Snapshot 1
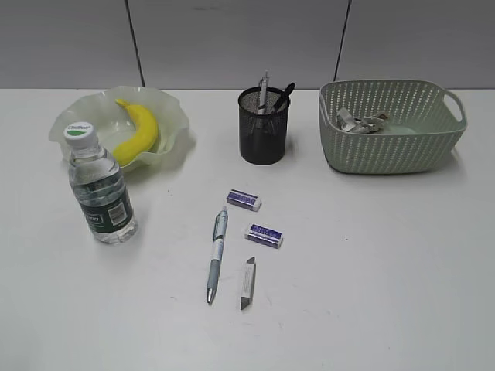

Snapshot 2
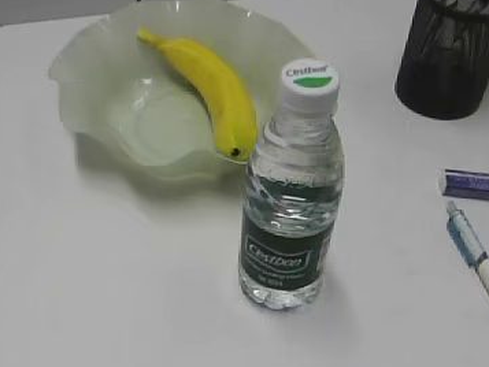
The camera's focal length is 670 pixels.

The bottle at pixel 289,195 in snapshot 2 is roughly 56 millimeters across.
